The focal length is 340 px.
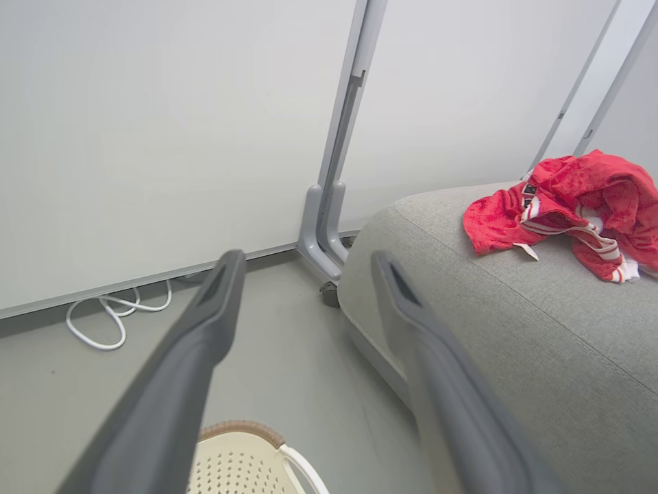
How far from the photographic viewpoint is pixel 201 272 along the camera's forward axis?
31.88 inches

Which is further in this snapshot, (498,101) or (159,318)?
(498,101)

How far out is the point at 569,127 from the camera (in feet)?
4.406

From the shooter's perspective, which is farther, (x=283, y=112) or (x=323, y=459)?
(x=283, y=112)

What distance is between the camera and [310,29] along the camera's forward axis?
588 mm

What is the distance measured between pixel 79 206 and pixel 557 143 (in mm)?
1651

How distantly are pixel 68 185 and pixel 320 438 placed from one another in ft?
1.859

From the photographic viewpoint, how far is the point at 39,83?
407 millimetres

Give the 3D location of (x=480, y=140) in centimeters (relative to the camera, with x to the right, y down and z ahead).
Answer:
(50.4, -35.3, 111.9)

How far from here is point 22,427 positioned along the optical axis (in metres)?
0.467

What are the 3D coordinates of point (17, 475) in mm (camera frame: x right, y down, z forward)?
(-416, 306, 419)

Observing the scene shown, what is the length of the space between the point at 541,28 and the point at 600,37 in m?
0.444

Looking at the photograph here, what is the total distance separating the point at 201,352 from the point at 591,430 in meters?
0.427

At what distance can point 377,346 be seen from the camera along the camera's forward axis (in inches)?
22.99

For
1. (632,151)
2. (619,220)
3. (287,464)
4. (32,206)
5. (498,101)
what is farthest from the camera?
(632,151)

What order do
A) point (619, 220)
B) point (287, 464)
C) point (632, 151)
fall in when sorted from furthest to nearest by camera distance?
point (632, 151), point (619, 220), point (287, 464)

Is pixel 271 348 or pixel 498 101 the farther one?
pixel 498 101

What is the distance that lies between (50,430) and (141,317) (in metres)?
0.242

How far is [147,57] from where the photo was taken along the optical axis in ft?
1.524

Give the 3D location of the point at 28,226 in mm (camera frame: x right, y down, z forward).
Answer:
(-460, -32, 488)

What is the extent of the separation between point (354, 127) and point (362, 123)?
27 mm

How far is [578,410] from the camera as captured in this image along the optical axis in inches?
13.72

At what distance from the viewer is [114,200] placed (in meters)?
0.546
